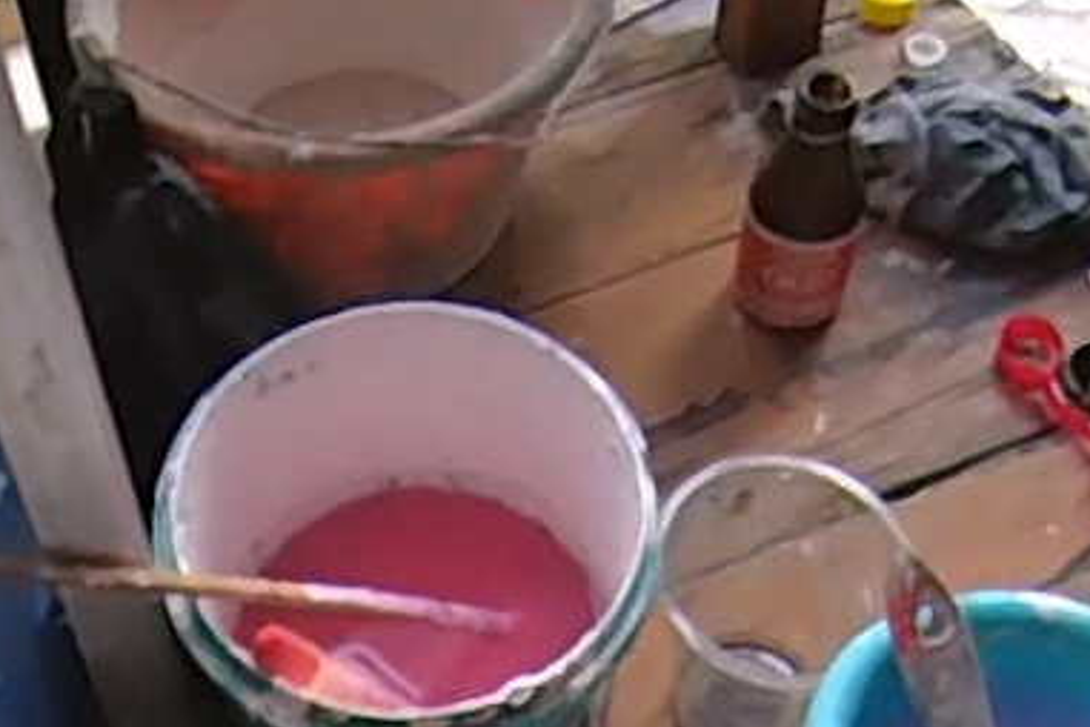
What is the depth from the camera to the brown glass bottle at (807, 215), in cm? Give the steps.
Opposite edges: (830, 68), (777, 330)
True size across the view ≈ 12.1 cm
Size in the image = √((830 − 777)² + (330 − 68)²) = 267 px
Focal length ≈ 1620 px
Depth = focal length × true size / size in the image = 1620 × 12.1 / 267 = 73.4 cm
